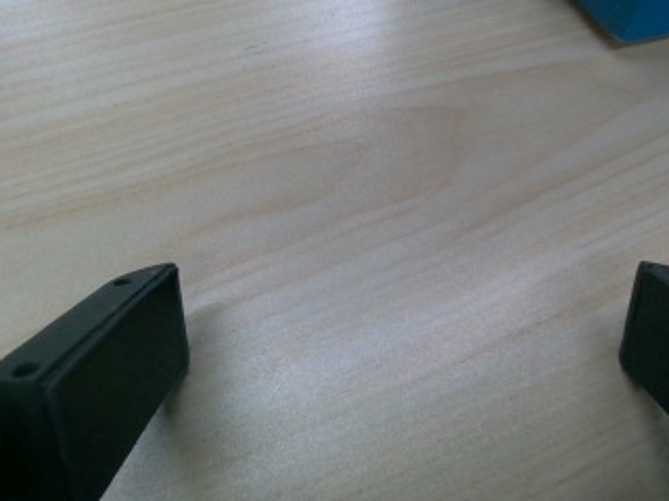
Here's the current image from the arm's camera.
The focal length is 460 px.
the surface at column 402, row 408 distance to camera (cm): 9.3
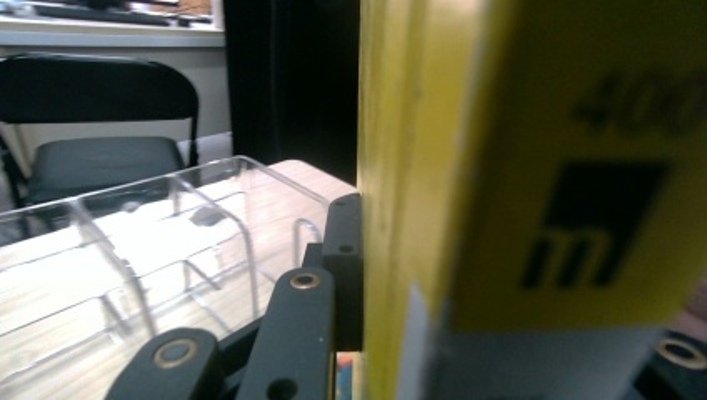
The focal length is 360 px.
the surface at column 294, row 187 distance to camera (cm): 34.9
